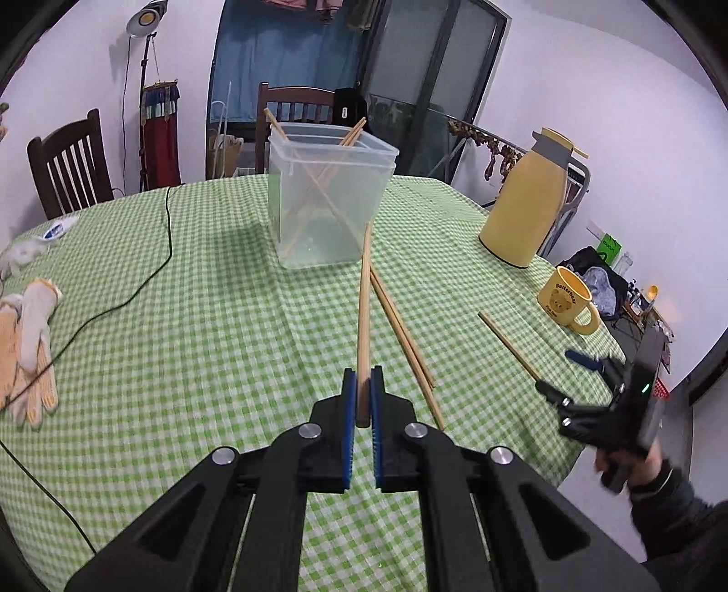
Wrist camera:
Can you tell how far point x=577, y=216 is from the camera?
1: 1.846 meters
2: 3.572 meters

1

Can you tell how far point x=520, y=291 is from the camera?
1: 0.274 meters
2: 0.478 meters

2

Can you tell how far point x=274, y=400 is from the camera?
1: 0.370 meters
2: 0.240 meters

2

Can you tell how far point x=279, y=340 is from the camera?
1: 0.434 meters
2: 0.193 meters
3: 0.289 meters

3

